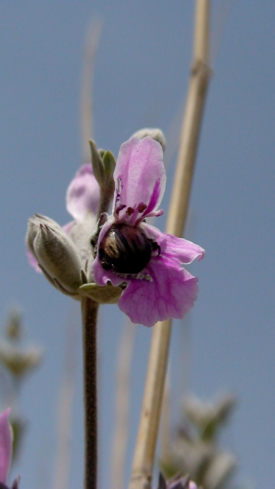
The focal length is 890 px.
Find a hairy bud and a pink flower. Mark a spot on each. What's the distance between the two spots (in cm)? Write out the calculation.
Hairy bud: at (58, 258), depth ≈ 12.3 cm
Pink flower: at (144, 241), depth ≈ 12.1 cm
Gap in the image plane ≈ 1.2 cm
Depth gap = 12.3 − 12.1 = 0.2 cm
Distance = √(gap in the image plane² + depth gap²) = √(1.2² + 0.2²) = 1.2 cm
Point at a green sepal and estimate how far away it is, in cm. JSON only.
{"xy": [97, 163], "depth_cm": 12.7}
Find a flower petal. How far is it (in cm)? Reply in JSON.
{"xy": [159, 292], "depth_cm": 11.8}
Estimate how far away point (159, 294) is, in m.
0.118
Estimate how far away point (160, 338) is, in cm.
13.3
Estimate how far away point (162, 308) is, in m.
0.117
